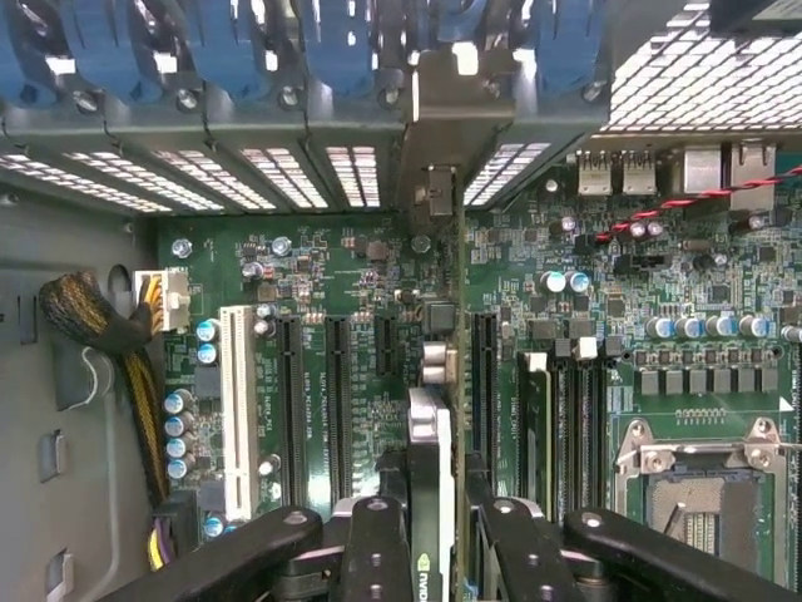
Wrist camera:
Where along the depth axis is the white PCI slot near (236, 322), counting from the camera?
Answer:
8 inches.
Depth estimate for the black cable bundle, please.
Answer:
5 inches.
